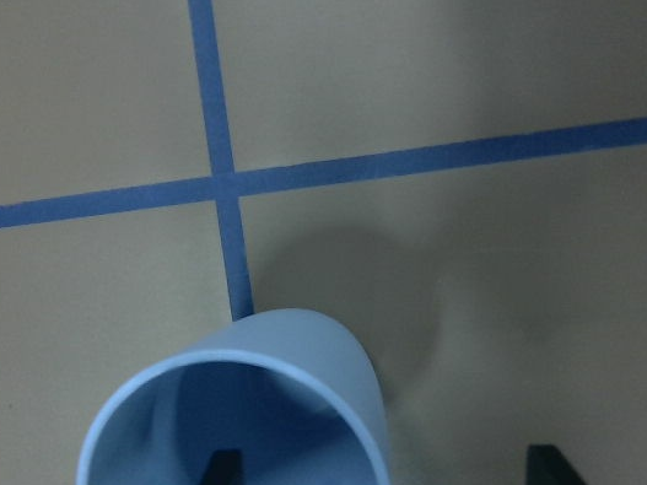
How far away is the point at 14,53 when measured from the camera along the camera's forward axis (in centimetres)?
25.3

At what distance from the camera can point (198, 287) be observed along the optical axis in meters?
0.253

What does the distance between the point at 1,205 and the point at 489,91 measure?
0.217 m

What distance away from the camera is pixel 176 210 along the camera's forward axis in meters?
0.251

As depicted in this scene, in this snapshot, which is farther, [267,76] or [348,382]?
[267,76]

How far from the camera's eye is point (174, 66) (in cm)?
24.4

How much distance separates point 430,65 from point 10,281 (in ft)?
0.683

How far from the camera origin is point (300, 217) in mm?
243

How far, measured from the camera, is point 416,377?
24.3 cm

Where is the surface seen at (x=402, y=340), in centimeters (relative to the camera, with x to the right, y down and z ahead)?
(3.3, 4.2, 24.2)

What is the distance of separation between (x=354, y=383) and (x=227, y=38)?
0.149 m

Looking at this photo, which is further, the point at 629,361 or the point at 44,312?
the point at 44,312

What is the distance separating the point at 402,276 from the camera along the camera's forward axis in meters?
0.239

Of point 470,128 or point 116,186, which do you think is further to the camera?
point 116,186

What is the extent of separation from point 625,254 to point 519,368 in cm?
6.3

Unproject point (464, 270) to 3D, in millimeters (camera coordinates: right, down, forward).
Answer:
(58, 12, 235)

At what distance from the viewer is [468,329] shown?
0.237 meters

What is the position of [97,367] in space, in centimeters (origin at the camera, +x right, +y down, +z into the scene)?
(-10.3, 5.7, 26.5)

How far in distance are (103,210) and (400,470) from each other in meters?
0.174

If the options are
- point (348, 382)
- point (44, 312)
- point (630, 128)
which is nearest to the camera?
point (348, 382)

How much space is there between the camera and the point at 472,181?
23.1 centimetres

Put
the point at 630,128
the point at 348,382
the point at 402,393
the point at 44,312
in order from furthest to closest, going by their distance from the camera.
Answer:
1. the point at 44,312
2. the point at 402,393
3. the point at 630,128
4. the point at 348,382

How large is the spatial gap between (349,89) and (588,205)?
10.6cm
